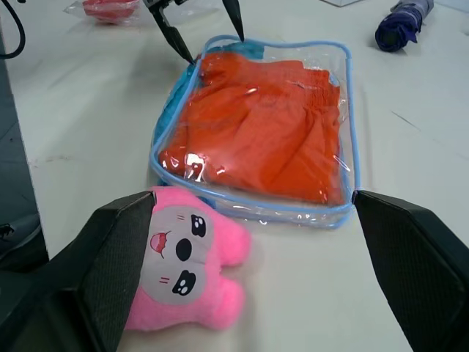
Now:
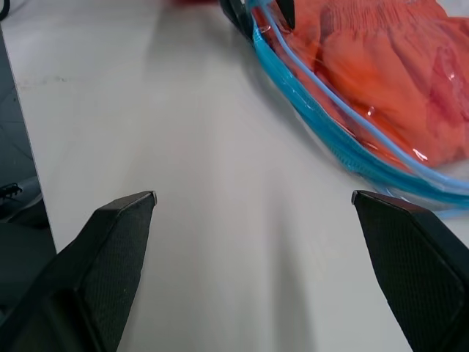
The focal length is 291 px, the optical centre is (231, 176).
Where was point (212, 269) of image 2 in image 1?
[187, 329]
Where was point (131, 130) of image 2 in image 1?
hidden
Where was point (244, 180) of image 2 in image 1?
hidden
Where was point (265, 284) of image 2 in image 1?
[227, 341]
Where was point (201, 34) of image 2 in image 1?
hidden
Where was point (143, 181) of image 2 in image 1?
hidden
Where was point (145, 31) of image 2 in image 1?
[141, 114]
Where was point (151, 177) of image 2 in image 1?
hidden
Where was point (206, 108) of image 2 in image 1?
hidden
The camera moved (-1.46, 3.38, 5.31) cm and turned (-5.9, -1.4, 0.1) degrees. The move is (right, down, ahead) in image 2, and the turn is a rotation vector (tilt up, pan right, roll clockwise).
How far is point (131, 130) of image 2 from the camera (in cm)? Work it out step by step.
Match in image 1: hidden, so can't triangulate
Estimated depth ≈ 20.3 cm
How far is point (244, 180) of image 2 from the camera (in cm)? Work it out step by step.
Match in image 1: hidden, so can't triangulate
Estimated depth ≈ 18.1 cm
